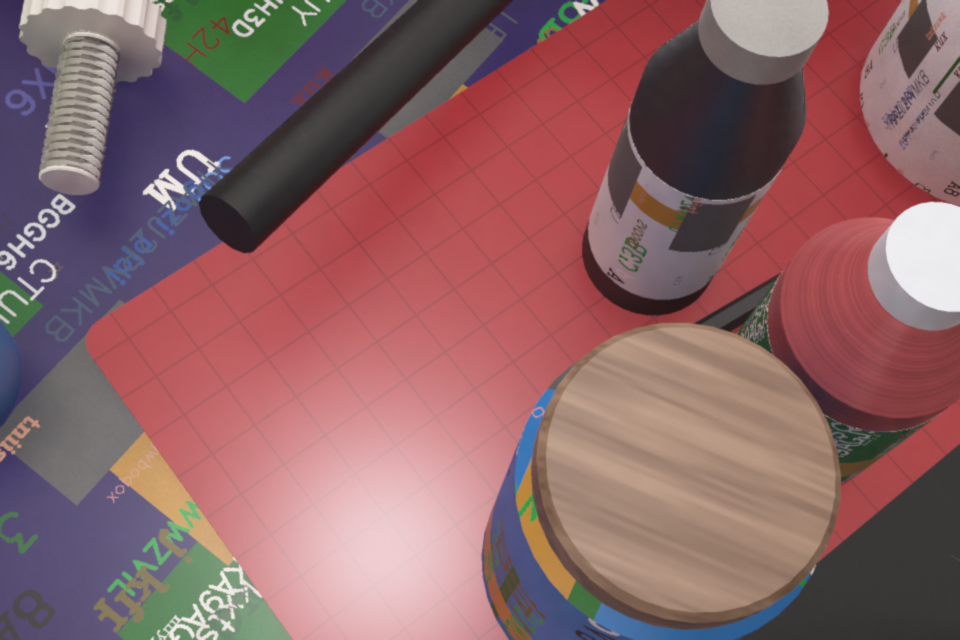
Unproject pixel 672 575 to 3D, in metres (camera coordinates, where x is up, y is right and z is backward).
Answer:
(-0.059, 0.044, -0.308)

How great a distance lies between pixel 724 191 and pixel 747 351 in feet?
0.215

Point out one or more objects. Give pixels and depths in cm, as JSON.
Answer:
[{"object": "jar", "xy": [662, 494], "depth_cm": 31.5}, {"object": "bottle", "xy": [700, 150], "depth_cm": 36.4}]

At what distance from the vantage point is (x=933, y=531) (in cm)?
124.7

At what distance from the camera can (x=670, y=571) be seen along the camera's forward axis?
0.308 metres

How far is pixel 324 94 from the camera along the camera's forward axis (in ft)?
1.359

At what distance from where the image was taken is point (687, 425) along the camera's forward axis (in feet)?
1.054

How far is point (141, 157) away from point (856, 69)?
268 millimetres

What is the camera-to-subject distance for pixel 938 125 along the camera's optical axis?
1.498ft

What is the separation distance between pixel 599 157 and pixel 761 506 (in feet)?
0.662

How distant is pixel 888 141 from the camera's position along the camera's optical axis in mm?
485

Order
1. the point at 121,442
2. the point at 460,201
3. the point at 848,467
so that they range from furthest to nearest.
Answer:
the point at 460,201, the point at 121,442, the point at 848,467

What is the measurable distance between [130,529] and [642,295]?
184mm

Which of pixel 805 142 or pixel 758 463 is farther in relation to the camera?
pixel 805 142

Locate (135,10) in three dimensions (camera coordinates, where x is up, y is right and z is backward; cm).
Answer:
(10.4, -11.6, -45.0)

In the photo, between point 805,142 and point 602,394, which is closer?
point 602,394

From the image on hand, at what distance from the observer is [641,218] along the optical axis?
40.8cm

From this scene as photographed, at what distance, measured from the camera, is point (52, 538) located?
42.4cm
